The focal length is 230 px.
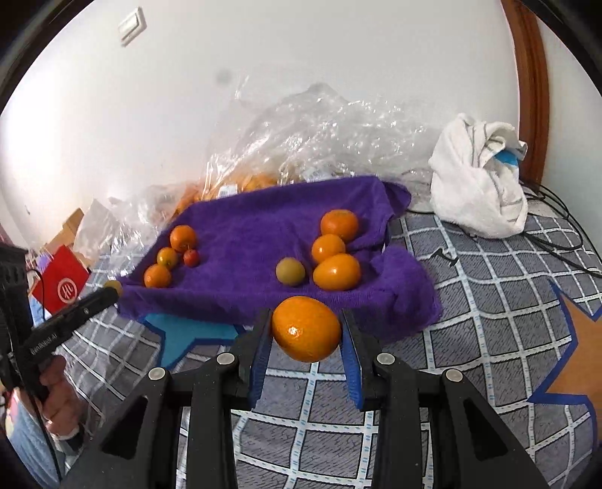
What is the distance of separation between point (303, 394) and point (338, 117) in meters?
0.398

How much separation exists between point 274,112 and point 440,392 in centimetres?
46.0

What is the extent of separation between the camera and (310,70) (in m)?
0.320

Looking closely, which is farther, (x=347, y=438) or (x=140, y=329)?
(x=140, y=329)

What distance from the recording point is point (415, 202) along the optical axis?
0.288m

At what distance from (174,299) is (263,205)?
0.202 metres

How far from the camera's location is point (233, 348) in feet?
0.281

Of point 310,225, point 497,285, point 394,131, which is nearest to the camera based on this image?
point 497,285

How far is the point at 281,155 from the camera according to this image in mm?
405

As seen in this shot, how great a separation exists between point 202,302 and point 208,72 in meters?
0.440

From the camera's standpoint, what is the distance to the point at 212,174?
439 millimetres

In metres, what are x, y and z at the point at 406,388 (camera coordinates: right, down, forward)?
(0.032, 0.042, 0.060)

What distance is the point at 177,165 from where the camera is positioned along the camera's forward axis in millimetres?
486

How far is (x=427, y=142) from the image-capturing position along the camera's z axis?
1.071ft

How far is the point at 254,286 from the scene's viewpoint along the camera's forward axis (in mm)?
237

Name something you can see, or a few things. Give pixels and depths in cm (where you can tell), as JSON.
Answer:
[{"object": "white cloth", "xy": [478, 180], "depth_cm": 18.2}, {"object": "grey checked bedspread", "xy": [489, 301], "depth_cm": 15.0}, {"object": "towel", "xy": [256, 233], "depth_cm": 31.4}, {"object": "red paper bag", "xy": [62, 283]}]

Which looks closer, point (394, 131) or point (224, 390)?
point (224, 390)

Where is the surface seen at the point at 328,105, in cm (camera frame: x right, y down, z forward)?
(4.1, -27.0, 35.3)
